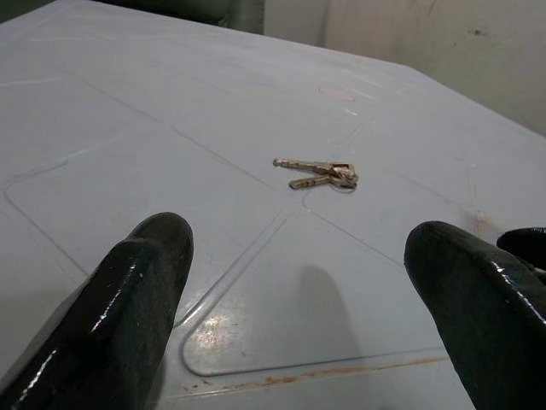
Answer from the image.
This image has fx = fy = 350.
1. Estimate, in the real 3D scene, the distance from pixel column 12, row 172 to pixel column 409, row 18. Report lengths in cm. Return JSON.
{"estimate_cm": 111.7}
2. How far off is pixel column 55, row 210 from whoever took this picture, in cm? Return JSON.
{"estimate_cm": 14.7}
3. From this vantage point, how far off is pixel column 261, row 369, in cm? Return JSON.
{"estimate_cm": 11.3}
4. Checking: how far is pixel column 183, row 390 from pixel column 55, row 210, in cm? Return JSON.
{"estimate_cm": 9.7}
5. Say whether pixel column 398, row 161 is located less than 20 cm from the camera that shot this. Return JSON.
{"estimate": false}
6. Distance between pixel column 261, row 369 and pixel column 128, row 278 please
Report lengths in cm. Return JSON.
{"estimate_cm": 6.6}
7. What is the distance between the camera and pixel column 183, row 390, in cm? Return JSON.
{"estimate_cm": 10.1}
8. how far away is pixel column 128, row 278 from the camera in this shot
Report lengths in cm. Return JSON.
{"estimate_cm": 6.5}
